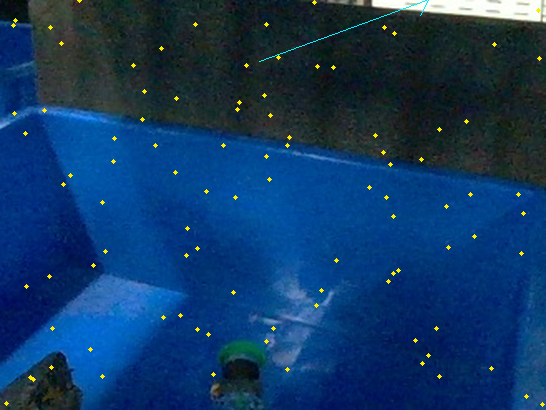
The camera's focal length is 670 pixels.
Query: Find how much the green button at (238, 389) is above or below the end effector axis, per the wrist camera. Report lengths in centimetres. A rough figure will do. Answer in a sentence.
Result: In the wrist camera image, the vertical offset of the green button at (238, 389) from the gripper's pointing line is 28 centimeters down.
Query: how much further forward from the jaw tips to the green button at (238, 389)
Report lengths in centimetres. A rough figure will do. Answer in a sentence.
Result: The approach-axis offset between the TCP and the green button at (238, 389) is 29 centimeters.
